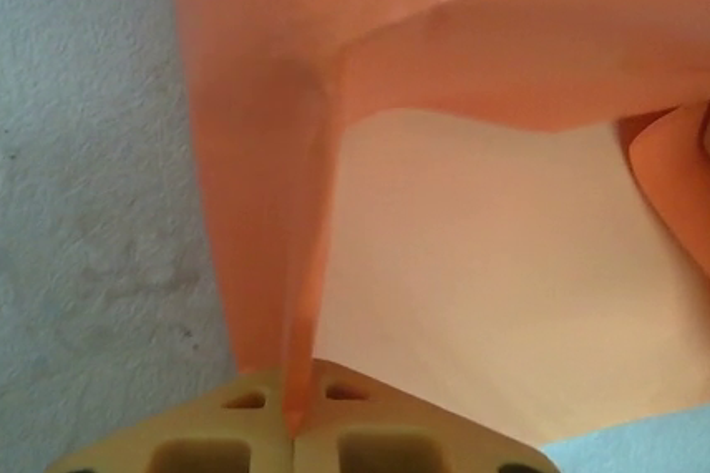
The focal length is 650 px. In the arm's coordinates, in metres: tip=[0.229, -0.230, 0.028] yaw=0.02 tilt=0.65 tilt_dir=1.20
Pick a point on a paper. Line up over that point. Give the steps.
Paper: at (264, 195)
Going straight down, the gripper lands at: (271, 374)
Gap right in the picture ≈ -0.002 m
Gap up in the picture ≈ 0.029 m
Picture right, in the arm's axes = (cos(yaw), sin(yaw)) = (cos(0.02), sin(0.02)) = (1.000, 0.020)
Picture up, in the arm's axes = (-sin(yaw), cos(yaw)) = (-0.020, 1.000)
Move = gap right × picture right + gap up × picture up = -0.002 × (1.000, 0.020) + 0.029 × (-0.020, 1.000) = (-0.003, 0.029) m
New position = tip + move = (0.229, -0.230) + (-0.003, 0.029) = (0.226, -0.201) m
Length of the move = √((-0.003)² + 0.029²) = 0.029 m
Lined up already (within 0.02 m)? 0.029 ≥ 0.02, so no
